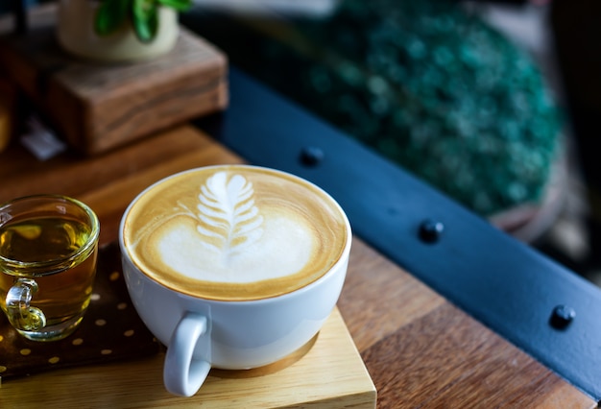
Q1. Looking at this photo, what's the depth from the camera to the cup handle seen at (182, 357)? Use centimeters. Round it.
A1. approx. 50 cm

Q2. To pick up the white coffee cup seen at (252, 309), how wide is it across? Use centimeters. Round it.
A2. approx. 11 cm

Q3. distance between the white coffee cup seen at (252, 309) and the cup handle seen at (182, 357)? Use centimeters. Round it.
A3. approx. 4 cm

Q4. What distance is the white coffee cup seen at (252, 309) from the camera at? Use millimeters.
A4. approx. 515 mm

